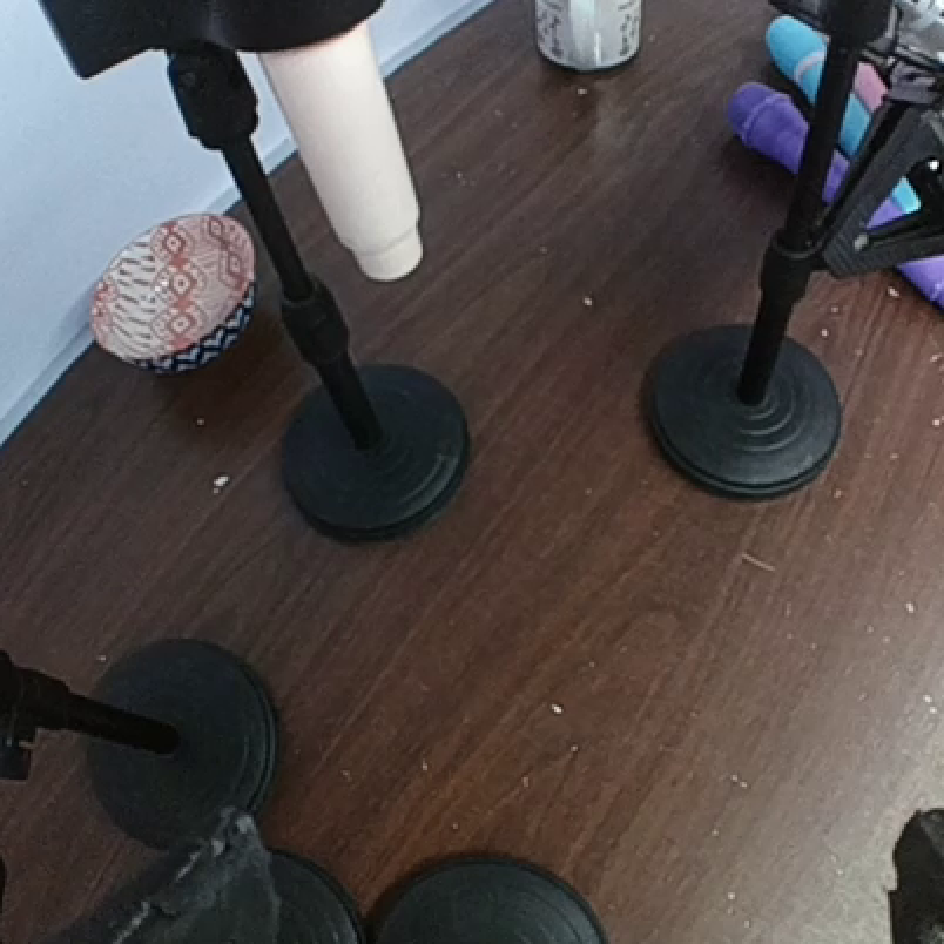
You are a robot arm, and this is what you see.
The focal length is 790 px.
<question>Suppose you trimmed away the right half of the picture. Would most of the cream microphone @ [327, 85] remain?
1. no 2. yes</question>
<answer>2</answer>
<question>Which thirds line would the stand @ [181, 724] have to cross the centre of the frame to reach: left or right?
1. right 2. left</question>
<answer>1</answer>
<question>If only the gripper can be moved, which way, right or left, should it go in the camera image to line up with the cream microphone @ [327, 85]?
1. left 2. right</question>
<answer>1</answer>
